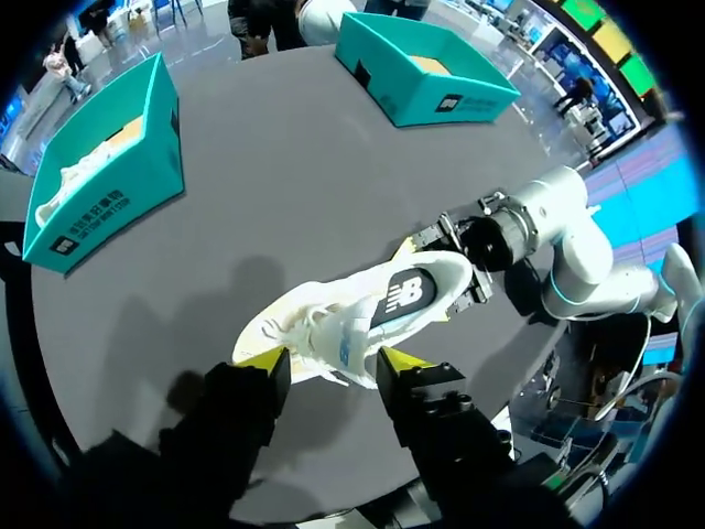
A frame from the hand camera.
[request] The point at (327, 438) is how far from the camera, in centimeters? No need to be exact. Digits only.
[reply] 27
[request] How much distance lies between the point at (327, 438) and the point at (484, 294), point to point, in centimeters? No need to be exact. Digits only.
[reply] 29
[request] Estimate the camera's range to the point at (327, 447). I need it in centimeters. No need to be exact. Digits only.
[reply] 26
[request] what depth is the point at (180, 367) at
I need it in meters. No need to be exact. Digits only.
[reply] 0.25
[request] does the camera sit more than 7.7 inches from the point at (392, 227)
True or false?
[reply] true
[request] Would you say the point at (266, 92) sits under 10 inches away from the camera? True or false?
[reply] false
